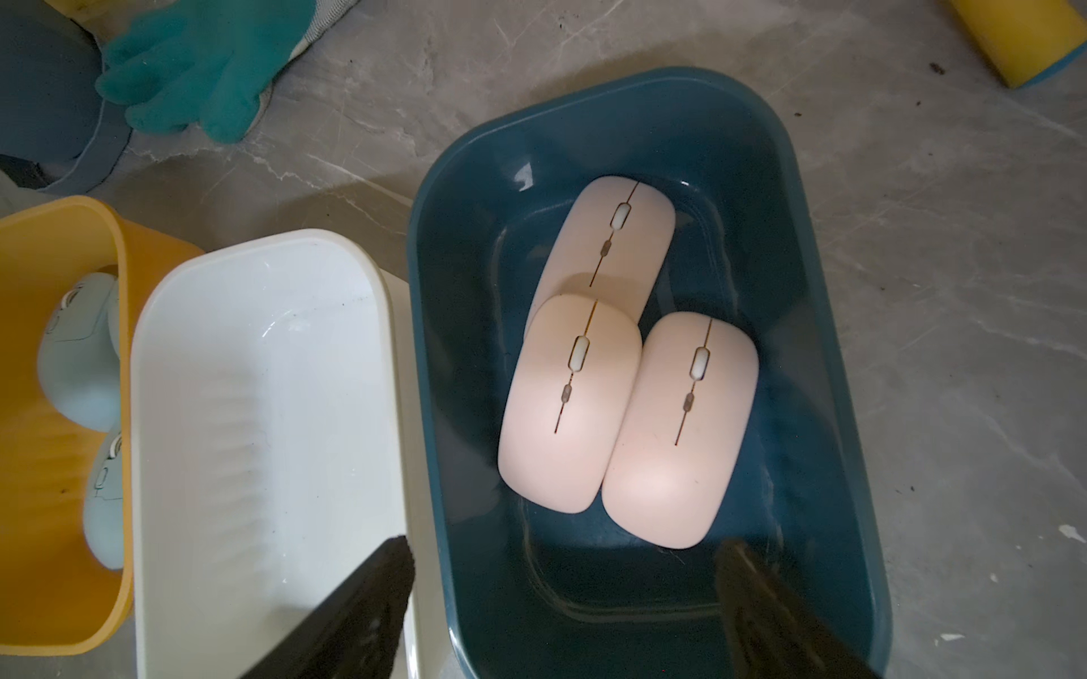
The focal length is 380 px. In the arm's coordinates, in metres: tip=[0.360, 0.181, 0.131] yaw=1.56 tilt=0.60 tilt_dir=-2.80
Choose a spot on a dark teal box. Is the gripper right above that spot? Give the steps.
Dark teal box: at (446, 353)
Spot straight below the gripper: (598, 471)
Error right in the picture ≈ -0.070 m
Error up in the picture ≈ 0.053 m
Picture right, in the arm's axes = (cos(yaw), sin(yaw)) = (cos(1.56), sin(1.56)) = (0.011, 1.000)
Picture up, in the arm's axes = (-sin(yaw), cos(yaw)) = (-1.000, 0.011)
Move = error right × picture right + error up × picture up = -0.070 × (0.011, 1.000) + 0.053 × (-1.000, 0.011) = (-0.054, -0.069) m
Goal = tip + move = (0.360, 0.181) + (-0.054, -0.069) = (0.306, 0.112) m
Length of the move = √((-0.054)² + (-0.069)²) = 0.088 m
Lined up (within 0.02 m)? 0.088 ≥ 0.02, so no
